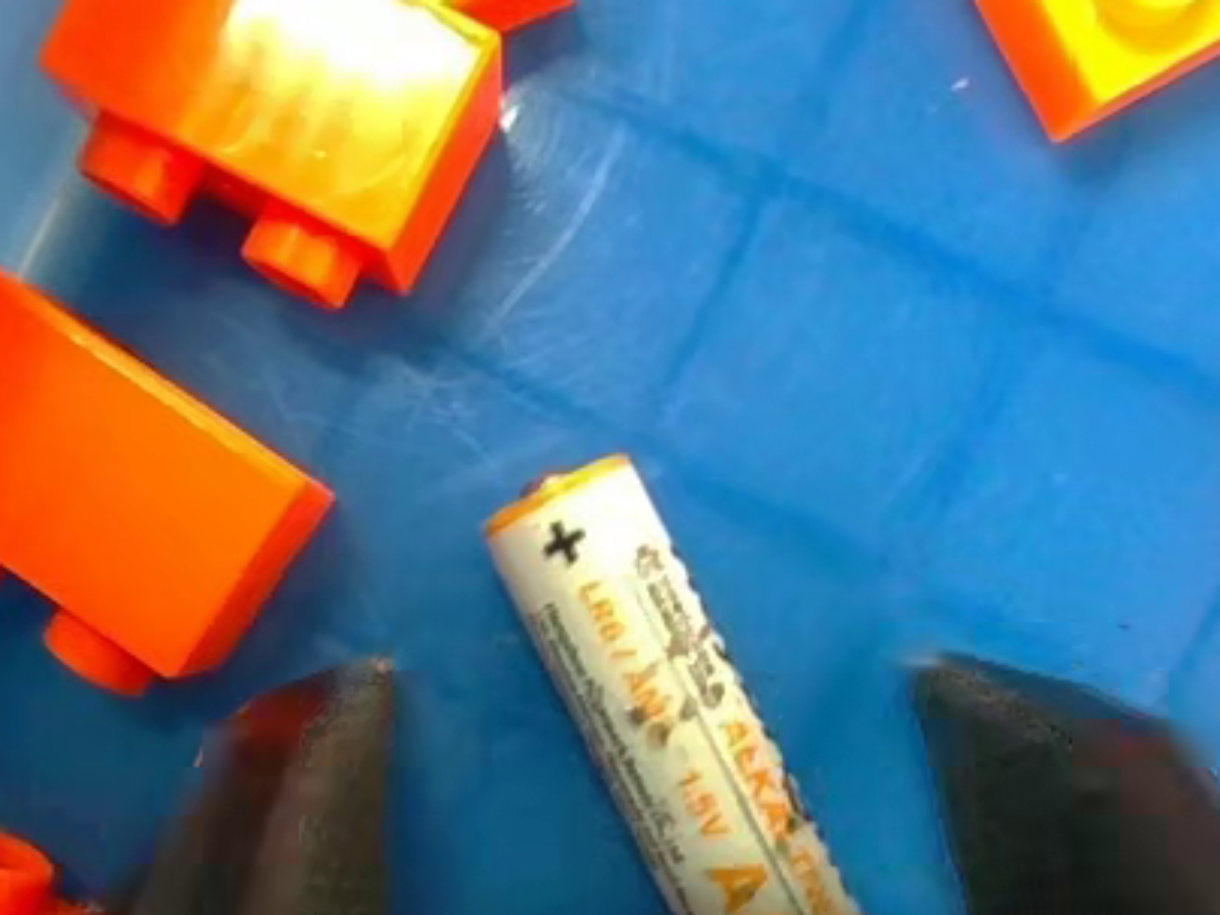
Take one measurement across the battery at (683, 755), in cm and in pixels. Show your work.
Actual span ~ 1.4 cm
Edges: (612, 793), (757, 718)
Span in pixels = sqrt((757 - 612)**2 + (793 - 718)**2) = 163 px
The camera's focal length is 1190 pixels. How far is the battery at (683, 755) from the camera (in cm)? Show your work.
Distance from the camera = focal length * actual span / span in pixels = 1190 * 1.4 / 163 = 10.2 cm
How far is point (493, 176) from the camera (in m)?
0.11
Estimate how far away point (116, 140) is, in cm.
9.5
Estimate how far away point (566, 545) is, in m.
0.10
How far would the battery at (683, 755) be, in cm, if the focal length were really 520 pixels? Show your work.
Distance from the camera = focal length * actual span / span in pixels = 520 * 1.4 / 163 = 4.5 cm
